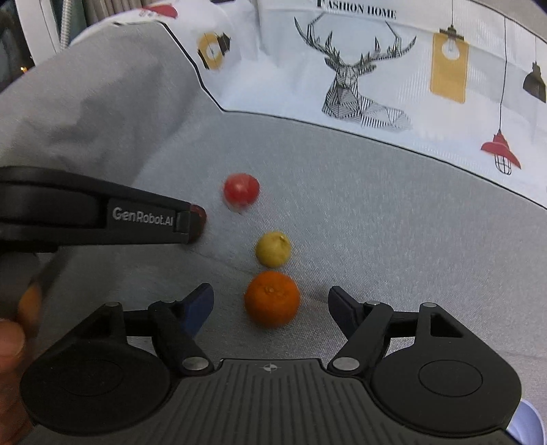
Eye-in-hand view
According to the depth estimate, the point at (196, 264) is 20.0 cm from the camera.
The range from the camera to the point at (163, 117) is 27.0 cm.
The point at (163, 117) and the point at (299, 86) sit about 20.1 cm from each other.
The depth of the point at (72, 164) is 18.6 cm.
